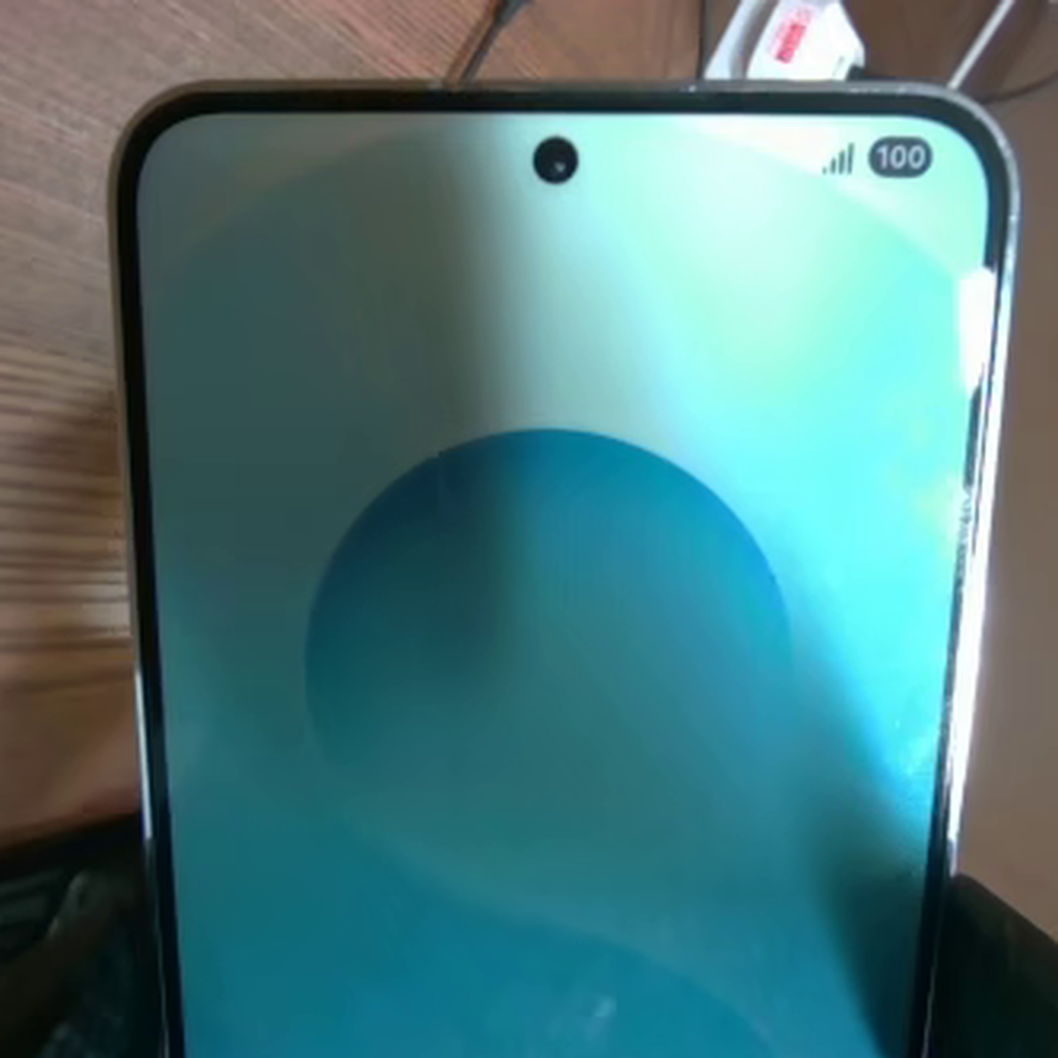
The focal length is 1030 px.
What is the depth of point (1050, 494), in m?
0.83
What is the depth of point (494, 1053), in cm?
9.2
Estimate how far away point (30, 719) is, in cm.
40.6
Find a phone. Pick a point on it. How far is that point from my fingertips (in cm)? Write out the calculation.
Where the fingertips would meet: at (532, 939), depth ≈ 9.5 cm
Phone: at (563, 338), depth ≈ 8.0 cm
Ahead = object depth − fingertip depth = 8.0 − 9.5 = -1.5 cm
Right of the fingertips ≈ 0.3 cm
Down from the fingertips ≈ -5.2 cm
Total distance = √(ahead² + right² + down²) = √((-1.5)² + 0.3² + (-5.2)²) = 5.4 cm
